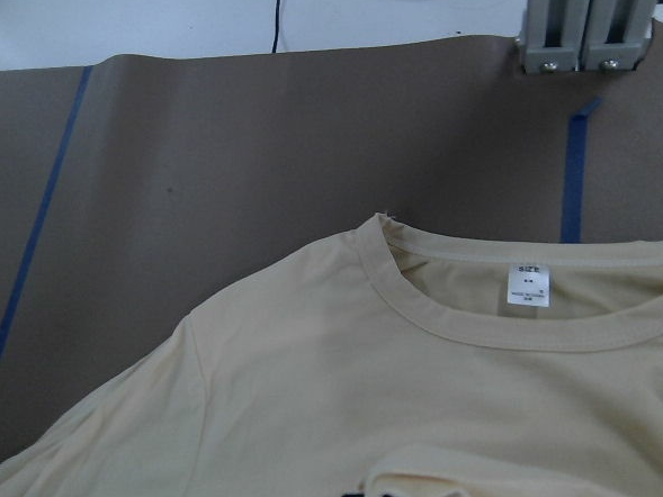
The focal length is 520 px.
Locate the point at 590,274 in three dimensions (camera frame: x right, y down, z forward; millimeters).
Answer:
(138, 14, 280)

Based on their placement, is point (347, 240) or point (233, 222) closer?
point (347, 240)

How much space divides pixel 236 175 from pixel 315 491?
218mm

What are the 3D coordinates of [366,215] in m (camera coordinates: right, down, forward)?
(0.023, -0.022, 0.339)

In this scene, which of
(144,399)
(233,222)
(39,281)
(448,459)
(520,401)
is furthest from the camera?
(39,281)

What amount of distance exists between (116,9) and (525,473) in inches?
26.36

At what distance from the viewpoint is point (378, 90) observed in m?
0.36

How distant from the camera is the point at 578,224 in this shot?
11.68 inches

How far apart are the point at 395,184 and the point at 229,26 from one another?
1.130 ft

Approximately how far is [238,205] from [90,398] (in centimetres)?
16.5

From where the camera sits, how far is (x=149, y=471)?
1.068 feet

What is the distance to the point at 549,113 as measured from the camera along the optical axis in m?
0.32

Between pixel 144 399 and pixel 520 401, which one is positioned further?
pixel 144 399

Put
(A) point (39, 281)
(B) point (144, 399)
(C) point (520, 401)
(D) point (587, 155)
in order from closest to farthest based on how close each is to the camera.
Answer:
(C) point (520, 401), (D) point (587, 155), (B) point (144, 399), (A) point (39, 281)

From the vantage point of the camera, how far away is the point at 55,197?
1.412 ft

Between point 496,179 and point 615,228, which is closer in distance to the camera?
point 615,228

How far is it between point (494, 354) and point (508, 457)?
0.05 meters

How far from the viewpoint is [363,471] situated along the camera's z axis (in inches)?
11.04

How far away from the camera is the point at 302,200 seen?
35.7 centimetres

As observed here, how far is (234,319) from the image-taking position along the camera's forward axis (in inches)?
12.87

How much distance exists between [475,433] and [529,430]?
0.03 metres

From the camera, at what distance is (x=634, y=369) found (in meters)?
0.26

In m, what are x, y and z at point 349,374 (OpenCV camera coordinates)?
(0.010, 0.074, 0.305)
